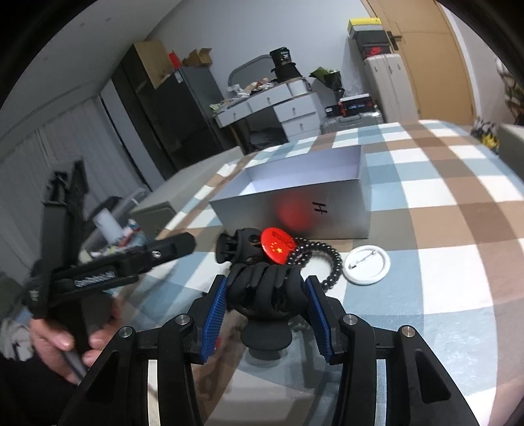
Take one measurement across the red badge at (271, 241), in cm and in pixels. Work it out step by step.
Physical span: about 3.4 cm
Edges: (260, 234), (290, 254)
Span in pixels = sqrt((290 - 260)^2 + (254 - 234)^2) = 36 px
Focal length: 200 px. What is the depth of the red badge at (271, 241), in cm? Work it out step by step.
Depth = focal length * physical span / span in pixels = 200 * 3.4 / 36 = 18.9 cm
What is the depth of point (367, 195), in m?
0.178
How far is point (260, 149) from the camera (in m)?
2.001
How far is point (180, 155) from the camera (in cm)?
228.1
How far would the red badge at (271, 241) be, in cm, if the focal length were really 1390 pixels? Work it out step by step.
Depth = focal length * physical span / span in pixels = 1390 * 3.4 / 36 = 131.3 cm
